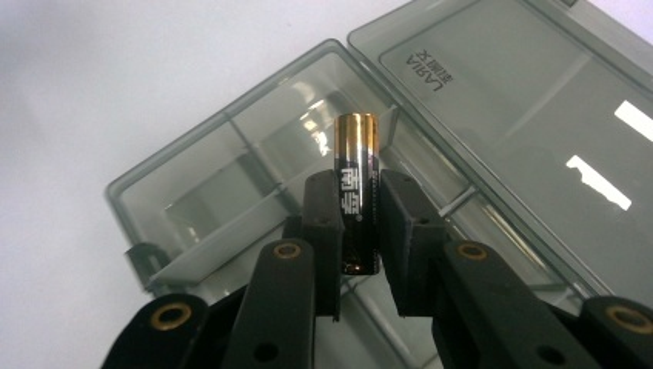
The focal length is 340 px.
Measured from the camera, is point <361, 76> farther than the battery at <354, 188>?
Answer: yes
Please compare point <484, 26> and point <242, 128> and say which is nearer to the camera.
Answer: point <242, 128>
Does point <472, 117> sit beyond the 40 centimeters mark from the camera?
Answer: no
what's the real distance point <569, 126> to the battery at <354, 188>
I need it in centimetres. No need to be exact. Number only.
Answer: 15
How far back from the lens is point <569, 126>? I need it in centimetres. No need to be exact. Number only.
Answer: 18
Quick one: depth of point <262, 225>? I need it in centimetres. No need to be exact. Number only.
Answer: 16
